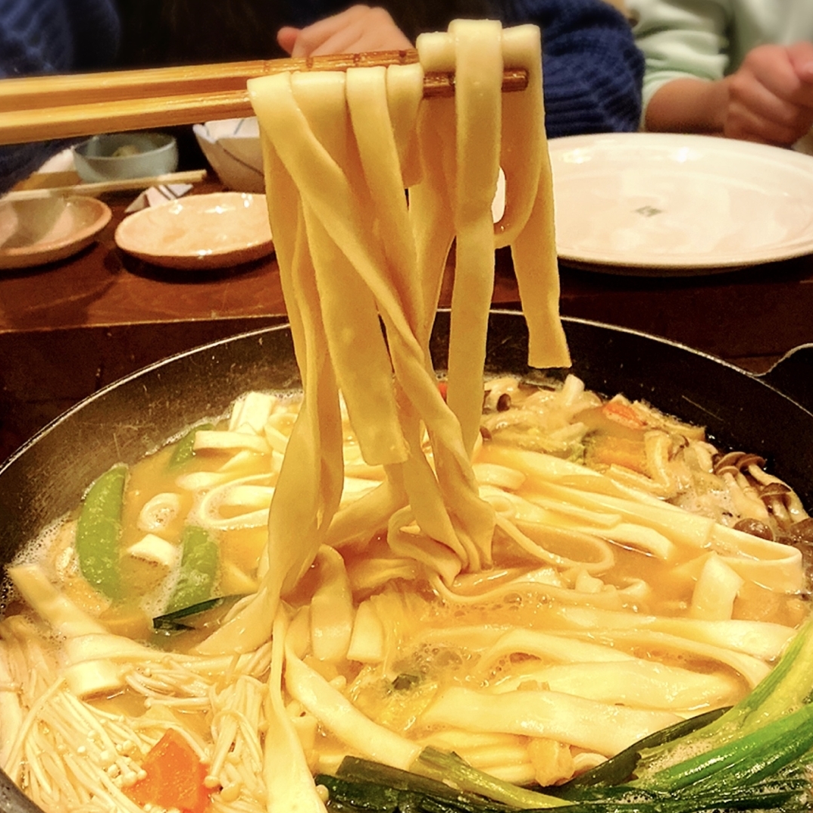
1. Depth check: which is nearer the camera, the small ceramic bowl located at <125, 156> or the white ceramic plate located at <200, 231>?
The white ceramic plate is closer to the camera.
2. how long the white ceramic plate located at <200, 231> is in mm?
92 mm, roughly.
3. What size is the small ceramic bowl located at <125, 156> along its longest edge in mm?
close to 75 mm
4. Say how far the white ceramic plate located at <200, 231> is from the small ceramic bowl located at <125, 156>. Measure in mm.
I'd say 172 mm.
